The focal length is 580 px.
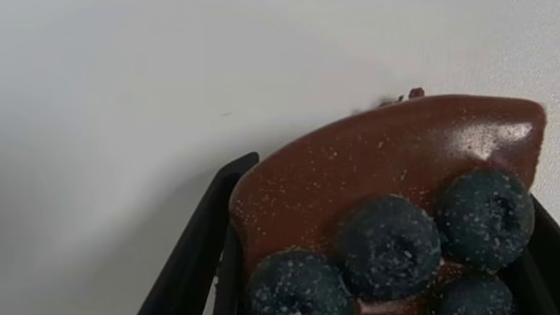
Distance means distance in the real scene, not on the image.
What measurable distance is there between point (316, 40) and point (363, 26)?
0.040 feet

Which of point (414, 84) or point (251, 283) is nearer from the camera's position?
point (251, 283)

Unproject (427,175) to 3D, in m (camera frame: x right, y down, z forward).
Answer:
(0.027, 0.003, 0.104)

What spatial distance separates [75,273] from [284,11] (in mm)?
82

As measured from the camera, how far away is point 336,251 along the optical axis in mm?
102

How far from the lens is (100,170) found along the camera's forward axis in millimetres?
143

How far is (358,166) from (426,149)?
1.3cm

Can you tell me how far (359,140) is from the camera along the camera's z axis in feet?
0.35

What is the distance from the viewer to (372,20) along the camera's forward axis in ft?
0.46

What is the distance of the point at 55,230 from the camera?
0.14m

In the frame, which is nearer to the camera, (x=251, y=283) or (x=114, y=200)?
(x=251, y=283)

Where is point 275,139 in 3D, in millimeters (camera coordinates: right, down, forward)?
(-1, -4, 140)

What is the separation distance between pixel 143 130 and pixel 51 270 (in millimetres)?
41

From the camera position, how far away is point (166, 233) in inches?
5.52

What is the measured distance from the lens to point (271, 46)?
0.468 feet

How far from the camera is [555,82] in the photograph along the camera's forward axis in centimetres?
13.5

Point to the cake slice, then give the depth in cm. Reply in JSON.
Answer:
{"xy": [389, 167], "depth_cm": 10.4}
